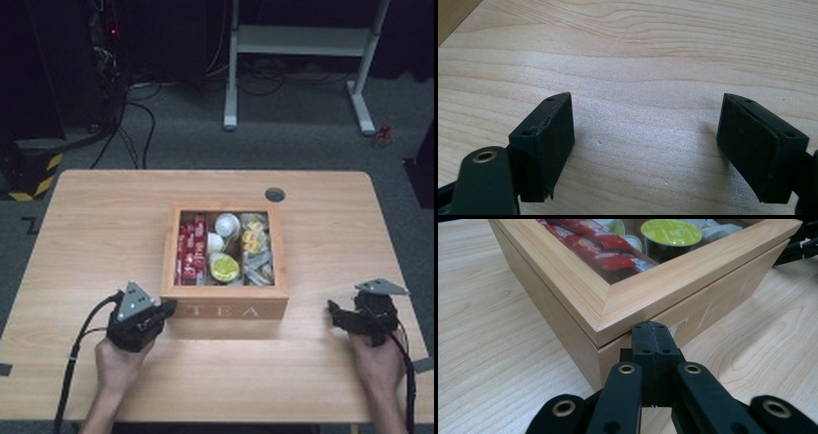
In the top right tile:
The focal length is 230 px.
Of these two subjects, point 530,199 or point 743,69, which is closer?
point 530,199

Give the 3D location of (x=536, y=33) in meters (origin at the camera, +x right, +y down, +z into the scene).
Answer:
(-0.055, -0.045, 0.136)

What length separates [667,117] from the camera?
0.111 m

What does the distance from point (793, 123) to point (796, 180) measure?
5.7 centimetres

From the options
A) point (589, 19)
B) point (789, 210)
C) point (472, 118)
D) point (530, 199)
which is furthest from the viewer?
point (589, 19)

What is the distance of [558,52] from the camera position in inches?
5.06

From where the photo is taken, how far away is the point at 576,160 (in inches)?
4.00

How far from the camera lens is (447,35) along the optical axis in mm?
133

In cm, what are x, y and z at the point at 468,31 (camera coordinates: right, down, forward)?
(-9.7, -4.6, 13.5)

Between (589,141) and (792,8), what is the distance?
15.5cm

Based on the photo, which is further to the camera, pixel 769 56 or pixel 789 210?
pixel 769 56

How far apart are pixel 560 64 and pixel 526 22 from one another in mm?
41

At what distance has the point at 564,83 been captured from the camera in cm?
12.0

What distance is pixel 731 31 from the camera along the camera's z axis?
13.7 cm

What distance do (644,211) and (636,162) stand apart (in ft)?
0.065

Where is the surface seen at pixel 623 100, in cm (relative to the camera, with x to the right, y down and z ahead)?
(-0.2, -0.3, 11.5)

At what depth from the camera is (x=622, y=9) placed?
14.5 centimetres

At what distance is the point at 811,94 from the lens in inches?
4.63

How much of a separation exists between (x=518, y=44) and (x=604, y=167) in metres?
0.089

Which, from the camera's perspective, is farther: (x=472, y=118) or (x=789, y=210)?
(x=472, y=118)

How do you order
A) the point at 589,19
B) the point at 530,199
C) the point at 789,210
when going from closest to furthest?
the point at 530,199, the point at 789,210, the point at 589,19

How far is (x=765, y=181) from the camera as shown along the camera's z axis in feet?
0.225

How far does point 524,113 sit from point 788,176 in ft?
0.357
